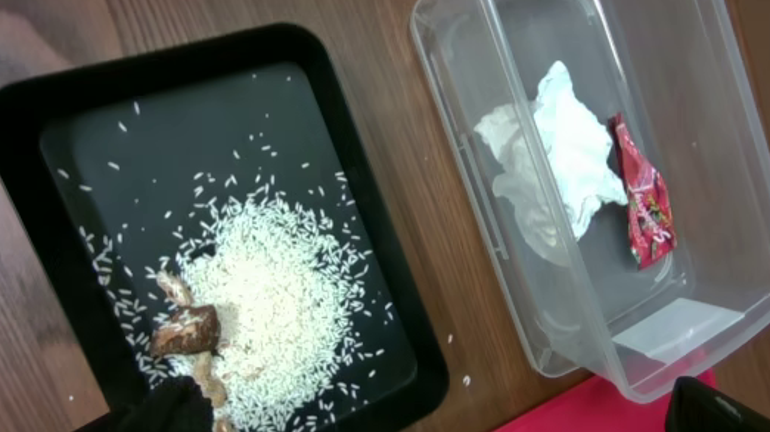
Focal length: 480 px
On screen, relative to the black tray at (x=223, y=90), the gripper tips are lower.
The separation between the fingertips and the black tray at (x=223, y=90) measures 0.294 m.
